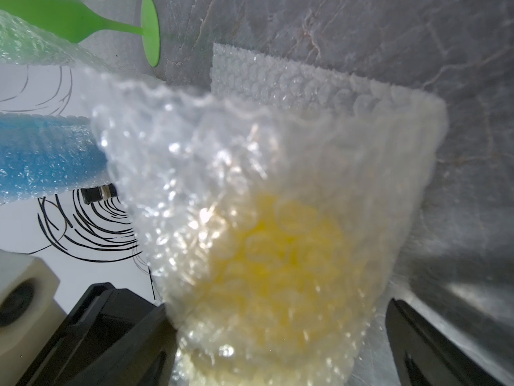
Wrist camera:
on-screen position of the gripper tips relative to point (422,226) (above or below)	Below.
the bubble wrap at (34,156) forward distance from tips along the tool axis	15 centimetres.
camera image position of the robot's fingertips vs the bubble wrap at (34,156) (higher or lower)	Lower.
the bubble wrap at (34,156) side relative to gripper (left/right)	Left.
